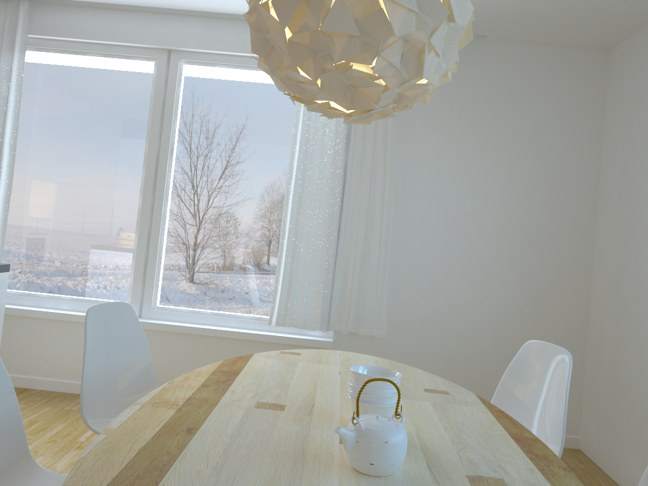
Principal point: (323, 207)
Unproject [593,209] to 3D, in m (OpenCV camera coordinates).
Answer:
(1.83, 0.01, 3.80)

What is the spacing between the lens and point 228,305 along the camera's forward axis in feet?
12.9

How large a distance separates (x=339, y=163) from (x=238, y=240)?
2.96 feet

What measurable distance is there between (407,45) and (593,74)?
302 cm

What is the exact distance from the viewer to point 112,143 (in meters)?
4.03

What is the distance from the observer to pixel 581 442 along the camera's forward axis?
370 centimetres

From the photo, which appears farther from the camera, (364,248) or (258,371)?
(364,248)

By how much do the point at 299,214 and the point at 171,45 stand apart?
1.50 meters

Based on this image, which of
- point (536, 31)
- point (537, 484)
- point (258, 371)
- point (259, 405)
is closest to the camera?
point (537, 484)

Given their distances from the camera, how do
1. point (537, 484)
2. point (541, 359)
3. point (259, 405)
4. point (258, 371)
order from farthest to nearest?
point (541, 359)
point (258, 371)
point (259, 405)
point (537, 484)

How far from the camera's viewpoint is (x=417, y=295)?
12.5ft

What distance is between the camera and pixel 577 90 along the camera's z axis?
12.6ft

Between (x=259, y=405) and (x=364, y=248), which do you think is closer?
(x=259, y=405)

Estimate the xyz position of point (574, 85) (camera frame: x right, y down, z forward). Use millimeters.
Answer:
(1721, -843, 3851)

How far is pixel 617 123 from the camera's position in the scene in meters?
3.64

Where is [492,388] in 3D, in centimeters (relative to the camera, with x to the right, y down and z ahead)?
(113, 122, 377)

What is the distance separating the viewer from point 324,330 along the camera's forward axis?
3.69m

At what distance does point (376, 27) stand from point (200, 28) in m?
2.94

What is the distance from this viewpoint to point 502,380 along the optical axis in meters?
2.46

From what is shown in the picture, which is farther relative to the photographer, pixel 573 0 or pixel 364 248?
pixel 364 248

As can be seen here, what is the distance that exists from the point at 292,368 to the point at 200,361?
185 cm

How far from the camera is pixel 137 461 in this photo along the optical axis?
1.24 metres

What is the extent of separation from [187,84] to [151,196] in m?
0.84
